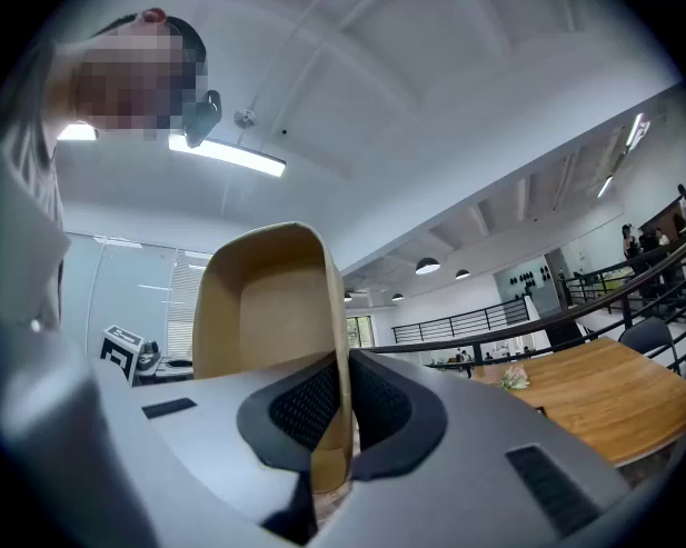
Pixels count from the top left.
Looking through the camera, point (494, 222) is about 4.27 meters away.
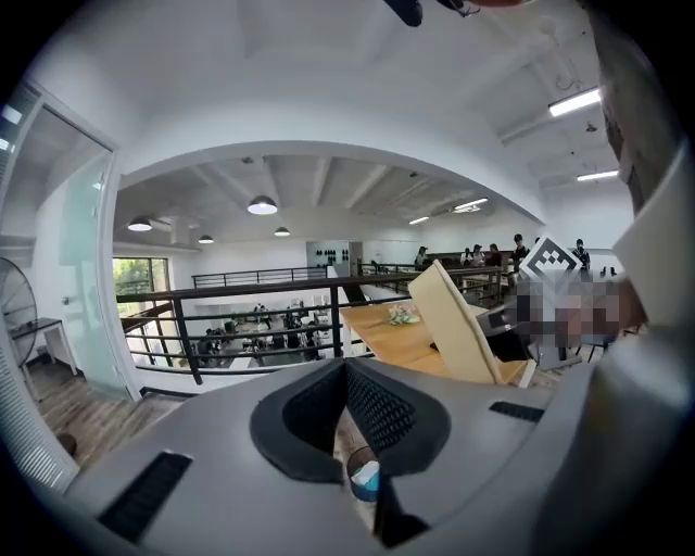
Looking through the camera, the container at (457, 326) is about 0.13 meters away.
